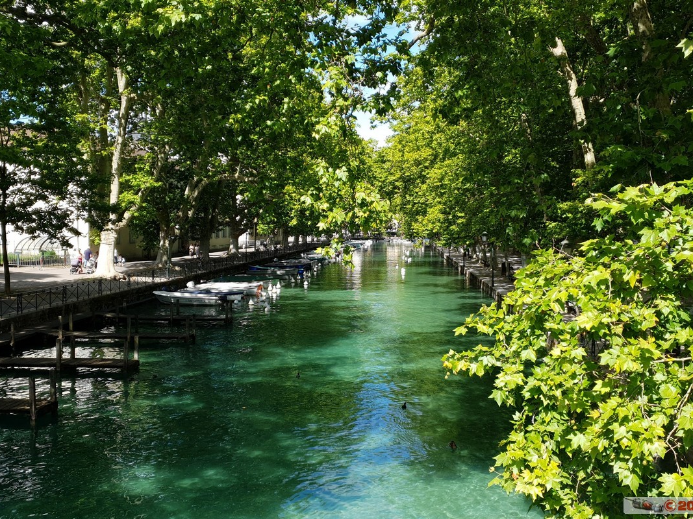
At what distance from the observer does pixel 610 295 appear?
197 inches

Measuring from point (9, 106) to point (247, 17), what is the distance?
10.2 meters

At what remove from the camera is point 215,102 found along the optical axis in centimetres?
1401

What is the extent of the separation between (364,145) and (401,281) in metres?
36.9

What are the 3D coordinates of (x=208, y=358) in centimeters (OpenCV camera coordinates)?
(-541, 388, 2256)

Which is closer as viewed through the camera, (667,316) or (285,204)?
(667,316)

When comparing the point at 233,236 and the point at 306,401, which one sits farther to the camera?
the point at 233,236

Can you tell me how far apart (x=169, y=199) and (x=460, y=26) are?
3641 centimetres

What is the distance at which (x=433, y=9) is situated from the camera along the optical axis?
11.3 m

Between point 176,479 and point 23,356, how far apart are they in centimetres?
1374

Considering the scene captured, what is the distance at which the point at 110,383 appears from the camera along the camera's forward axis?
18983 mm

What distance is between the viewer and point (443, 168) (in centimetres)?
3924

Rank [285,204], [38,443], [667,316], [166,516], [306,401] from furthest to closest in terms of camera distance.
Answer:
[285,204] → [306,401] → [38,443] → [166,516] → [667,316]

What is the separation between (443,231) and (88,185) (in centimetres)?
2460

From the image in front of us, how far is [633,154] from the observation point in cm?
690

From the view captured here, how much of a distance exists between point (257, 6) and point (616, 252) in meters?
8.82

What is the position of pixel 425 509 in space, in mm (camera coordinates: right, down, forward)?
(1497, 4719, 10737)

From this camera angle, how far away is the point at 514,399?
6536 mm

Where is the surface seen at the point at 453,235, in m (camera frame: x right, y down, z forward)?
(7.49, -1.66, 39.91)

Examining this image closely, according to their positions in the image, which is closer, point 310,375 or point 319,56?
point 319,56

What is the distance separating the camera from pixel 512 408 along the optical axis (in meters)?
16.5

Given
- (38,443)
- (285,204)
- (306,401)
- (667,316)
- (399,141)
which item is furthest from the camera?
(399,141)

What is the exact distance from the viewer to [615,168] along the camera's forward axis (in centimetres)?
775
